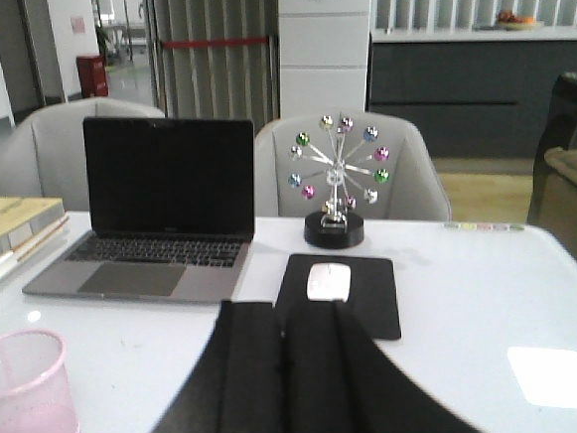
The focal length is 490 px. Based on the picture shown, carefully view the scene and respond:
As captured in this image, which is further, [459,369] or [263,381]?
[459,369]

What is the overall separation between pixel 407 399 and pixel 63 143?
1.306 metres

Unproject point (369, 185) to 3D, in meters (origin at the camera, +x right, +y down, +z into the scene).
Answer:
(0.175, -0.067, 1.053)

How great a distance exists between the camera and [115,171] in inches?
33.41

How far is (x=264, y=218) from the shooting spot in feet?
3.057

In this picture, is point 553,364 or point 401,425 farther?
point 553,364

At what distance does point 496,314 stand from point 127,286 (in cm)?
50.6

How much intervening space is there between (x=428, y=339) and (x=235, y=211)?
384 millimetres

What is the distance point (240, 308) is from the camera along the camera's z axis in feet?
0.363

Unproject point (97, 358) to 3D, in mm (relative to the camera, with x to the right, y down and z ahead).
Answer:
(-226, 168, 582)

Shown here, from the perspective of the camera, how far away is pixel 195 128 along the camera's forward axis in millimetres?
814

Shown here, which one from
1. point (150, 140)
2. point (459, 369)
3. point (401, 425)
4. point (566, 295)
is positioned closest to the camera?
point (401, 425)

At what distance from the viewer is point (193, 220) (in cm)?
85.6

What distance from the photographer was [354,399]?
0.274 feet

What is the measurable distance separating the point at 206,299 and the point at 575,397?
0.443 meters

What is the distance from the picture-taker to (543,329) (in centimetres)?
62.8

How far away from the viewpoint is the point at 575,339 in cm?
61.0

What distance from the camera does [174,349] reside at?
595mm

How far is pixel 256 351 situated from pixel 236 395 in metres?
0.013

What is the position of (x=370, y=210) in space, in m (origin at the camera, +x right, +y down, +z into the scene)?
(0.177, -0.014, 1.056)

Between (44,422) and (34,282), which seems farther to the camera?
(34,282)

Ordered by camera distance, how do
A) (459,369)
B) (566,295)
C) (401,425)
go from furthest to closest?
1. (566,295)
2. (459,369)
3. (401,425)

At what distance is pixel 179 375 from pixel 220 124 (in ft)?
1.370
